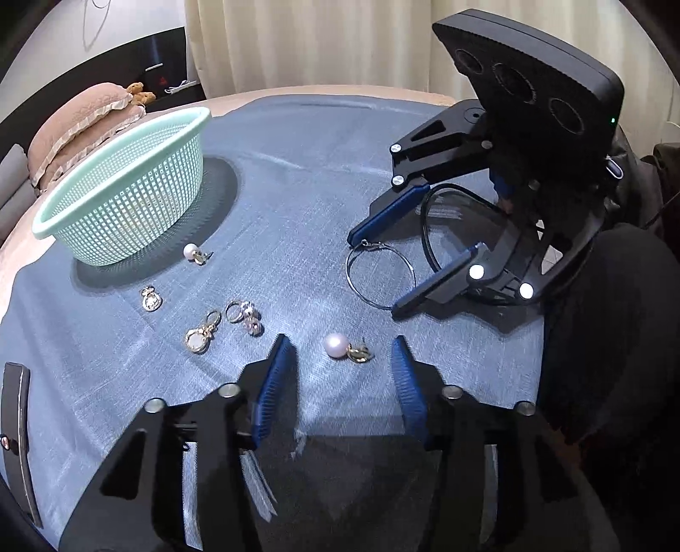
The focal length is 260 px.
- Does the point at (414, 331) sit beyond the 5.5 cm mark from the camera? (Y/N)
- Y
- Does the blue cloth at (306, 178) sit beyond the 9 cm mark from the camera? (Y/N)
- Y
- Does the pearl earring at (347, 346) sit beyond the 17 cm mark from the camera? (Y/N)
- N
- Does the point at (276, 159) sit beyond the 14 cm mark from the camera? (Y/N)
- Y
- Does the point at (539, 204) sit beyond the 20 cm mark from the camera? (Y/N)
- N
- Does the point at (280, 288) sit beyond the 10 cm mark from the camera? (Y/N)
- Y
